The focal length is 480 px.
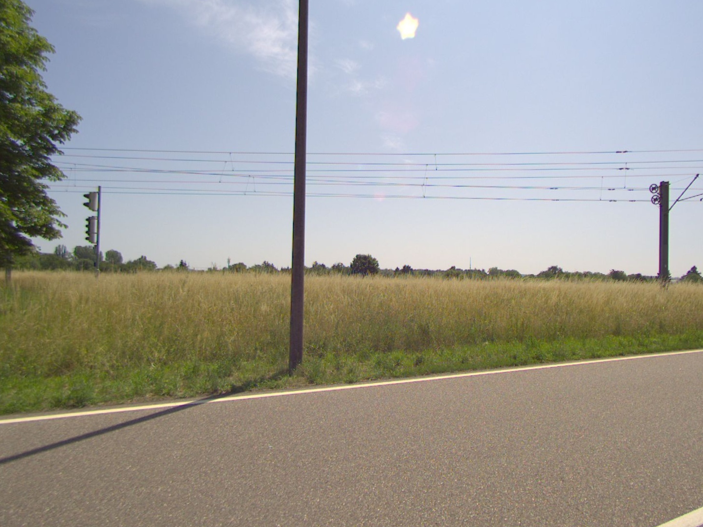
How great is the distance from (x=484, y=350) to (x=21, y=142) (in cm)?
1291

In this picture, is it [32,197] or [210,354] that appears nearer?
[210,354]

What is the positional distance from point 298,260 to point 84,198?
58.3 feet

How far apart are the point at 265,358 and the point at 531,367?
4321 mm

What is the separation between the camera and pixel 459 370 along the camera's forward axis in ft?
24.0

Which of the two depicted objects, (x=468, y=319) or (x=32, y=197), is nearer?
(x=468, y=319)

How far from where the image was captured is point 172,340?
812 cm

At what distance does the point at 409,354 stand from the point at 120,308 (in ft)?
17.6

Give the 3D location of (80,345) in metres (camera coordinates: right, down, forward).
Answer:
(-4.07, 1.19, 7.23)

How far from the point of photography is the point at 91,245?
2127 cm

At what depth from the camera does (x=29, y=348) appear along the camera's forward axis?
22.8 ft

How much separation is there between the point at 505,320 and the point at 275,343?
5169 millimetres

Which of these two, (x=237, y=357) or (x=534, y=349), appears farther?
(x=534, y=349)

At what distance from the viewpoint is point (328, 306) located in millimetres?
10845

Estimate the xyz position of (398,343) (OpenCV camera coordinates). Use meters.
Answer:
(0.89, 1.46, 9.04)

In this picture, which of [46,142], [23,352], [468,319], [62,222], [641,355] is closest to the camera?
[23,352]

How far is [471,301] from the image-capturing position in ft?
40.1

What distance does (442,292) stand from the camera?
515 inches

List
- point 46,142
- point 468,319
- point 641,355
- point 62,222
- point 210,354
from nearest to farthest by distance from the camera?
point 210,354
point 641,355
point 468,319
point 46,142
point 62,222

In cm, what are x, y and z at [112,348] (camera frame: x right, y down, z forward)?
(-364, 125, 732)

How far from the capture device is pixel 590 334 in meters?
11.3

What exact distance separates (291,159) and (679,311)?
1249 cm

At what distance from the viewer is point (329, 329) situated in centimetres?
939
